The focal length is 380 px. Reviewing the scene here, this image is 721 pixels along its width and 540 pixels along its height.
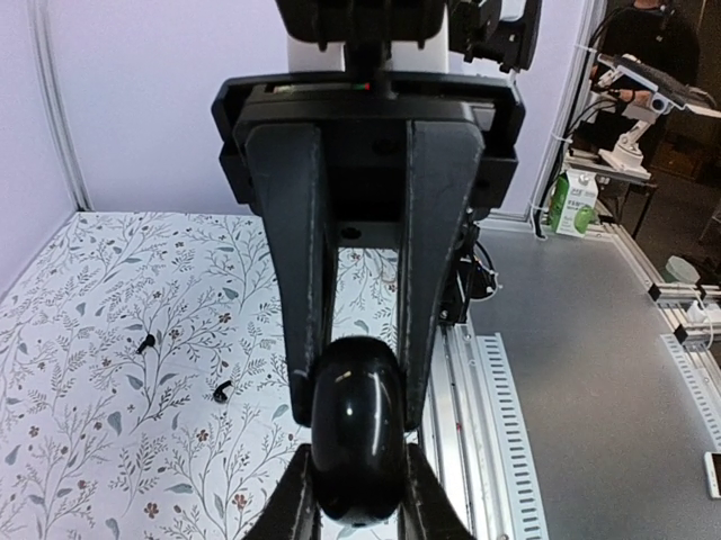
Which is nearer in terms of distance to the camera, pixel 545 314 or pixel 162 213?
pixel 545 314

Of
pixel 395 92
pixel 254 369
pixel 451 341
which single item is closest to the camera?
pixel 395 92

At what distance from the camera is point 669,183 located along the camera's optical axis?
3239 mm

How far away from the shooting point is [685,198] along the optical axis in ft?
9.893

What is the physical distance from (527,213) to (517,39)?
45.6 centimetres

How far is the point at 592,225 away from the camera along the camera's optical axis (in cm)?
78.7

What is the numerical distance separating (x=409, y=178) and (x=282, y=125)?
1.49 inches

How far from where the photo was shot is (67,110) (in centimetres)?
61.4

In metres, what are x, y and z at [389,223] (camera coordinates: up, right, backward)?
(0.015, 0.012, -0.140)

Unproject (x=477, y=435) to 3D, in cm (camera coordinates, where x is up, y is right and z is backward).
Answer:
(-19.6, 13.8, -39.7)

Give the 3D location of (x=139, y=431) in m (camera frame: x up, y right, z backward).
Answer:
(-0.192, -0.251, -0.366)

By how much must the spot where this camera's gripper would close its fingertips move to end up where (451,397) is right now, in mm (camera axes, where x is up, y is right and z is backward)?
(-110, 114, -346)

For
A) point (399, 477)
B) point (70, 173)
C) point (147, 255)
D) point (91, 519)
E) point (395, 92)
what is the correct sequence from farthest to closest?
point (70, 173) → point (147, 255) → point (91, 519) → point (395, 92) → point (399, 477)

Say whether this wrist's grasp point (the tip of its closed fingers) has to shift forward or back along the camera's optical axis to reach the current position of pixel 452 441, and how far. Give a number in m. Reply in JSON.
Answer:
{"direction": "forward", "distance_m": 0.300}

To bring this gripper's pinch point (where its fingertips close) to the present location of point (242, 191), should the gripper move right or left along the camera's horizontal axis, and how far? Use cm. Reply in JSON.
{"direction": "left", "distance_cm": 4.2}

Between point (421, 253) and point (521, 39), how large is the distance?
41.2cm

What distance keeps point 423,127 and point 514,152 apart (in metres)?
0.040

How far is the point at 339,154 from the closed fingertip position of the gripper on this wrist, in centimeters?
8.6

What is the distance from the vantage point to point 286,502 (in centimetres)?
6.5

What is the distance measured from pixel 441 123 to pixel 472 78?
3.1cm

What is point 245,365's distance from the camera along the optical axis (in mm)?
457

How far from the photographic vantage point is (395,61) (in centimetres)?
10.9

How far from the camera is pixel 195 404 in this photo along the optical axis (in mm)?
405

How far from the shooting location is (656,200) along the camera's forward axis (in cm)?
282.8

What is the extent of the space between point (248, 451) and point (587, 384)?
0.448 m

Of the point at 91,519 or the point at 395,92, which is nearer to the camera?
the point at 395,92

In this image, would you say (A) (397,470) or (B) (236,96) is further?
(B) (236,96)
